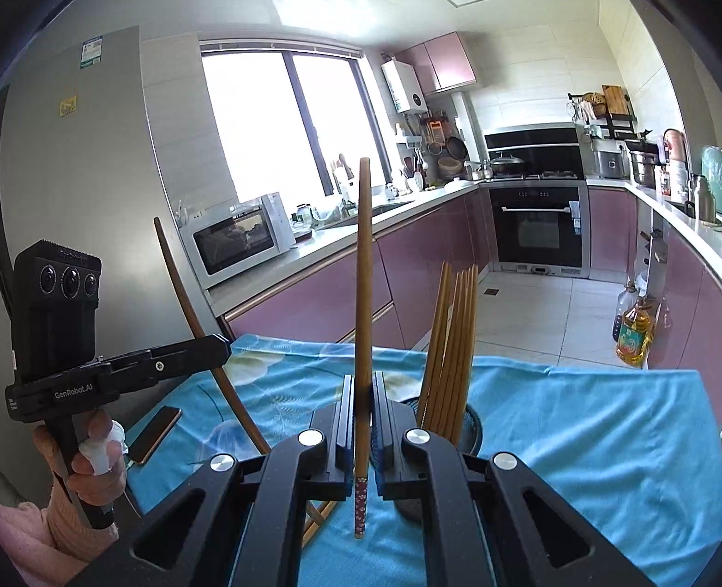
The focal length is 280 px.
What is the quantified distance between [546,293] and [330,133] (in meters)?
1.994

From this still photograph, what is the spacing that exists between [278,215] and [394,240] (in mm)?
565

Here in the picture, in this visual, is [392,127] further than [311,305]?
Yes

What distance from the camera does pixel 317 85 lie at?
1744 millimetres

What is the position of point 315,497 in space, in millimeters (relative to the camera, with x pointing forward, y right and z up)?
(64, -13, -57)

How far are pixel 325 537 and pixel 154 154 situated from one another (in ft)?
2.696

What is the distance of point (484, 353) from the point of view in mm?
1452

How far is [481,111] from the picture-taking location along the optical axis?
7.089ft

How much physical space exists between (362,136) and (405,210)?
1.223 meters

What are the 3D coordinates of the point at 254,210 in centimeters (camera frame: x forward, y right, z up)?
(97.6, -39.4, 31.3)

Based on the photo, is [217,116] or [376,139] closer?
[217,116]

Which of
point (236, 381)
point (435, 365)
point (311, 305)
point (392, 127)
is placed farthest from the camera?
point (392, 127)

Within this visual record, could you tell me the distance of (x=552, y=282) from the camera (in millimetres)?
1869

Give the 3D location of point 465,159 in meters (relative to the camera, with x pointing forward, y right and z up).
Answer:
(2.455, 1.022, 1.345)

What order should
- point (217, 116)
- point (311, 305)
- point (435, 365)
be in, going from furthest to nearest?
point (217, 116), point (311, 305), point (435, 365)

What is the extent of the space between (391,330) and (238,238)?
2.674 ft

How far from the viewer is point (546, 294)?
177.0 cm

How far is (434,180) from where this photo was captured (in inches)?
97.59

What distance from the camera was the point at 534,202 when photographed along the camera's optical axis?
1823 millimetres

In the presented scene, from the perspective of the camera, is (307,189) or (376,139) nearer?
(307,189)

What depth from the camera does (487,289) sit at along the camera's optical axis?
208.7cm

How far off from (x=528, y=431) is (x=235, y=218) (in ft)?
3.415

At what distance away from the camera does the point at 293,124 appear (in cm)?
164.2
